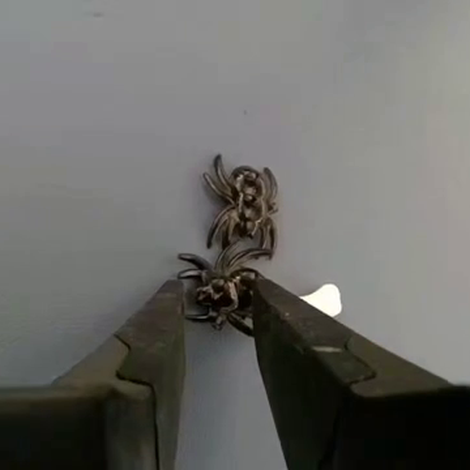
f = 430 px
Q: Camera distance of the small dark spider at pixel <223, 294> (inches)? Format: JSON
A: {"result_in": 4.4}
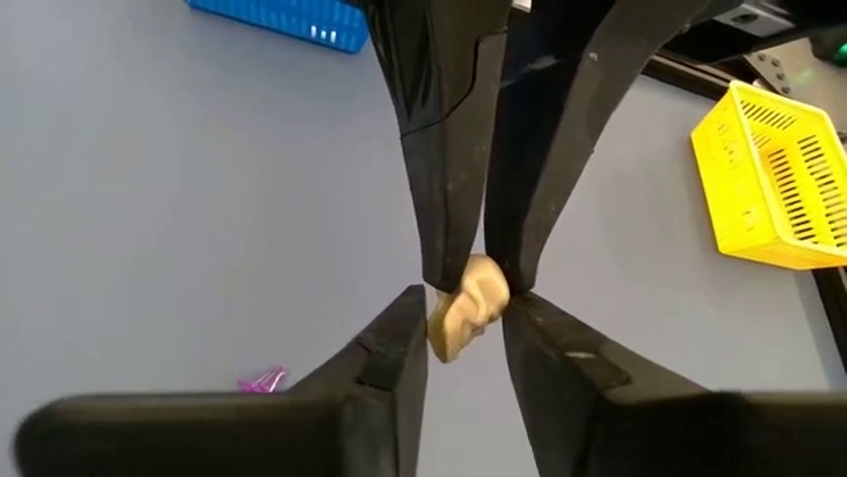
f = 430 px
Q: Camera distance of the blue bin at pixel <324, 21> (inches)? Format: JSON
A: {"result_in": 11.8}
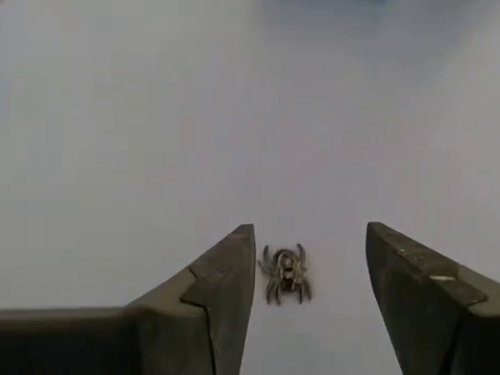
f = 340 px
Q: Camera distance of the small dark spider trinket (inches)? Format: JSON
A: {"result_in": 6.8}
